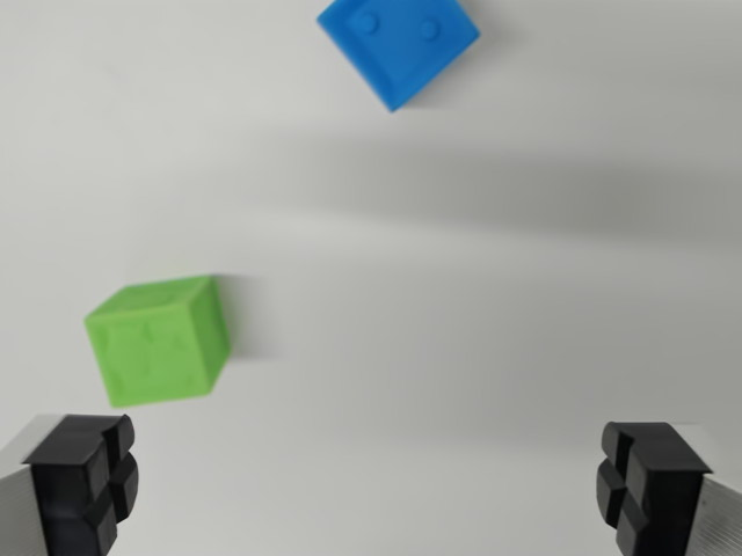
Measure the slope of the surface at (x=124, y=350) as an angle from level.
5°
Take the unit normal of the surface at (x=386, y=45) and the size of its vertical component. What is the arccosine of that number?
1°
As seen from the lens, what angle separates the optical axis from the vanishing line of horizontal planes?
74°
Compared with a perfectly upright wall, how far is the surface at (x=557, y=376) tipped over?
90°
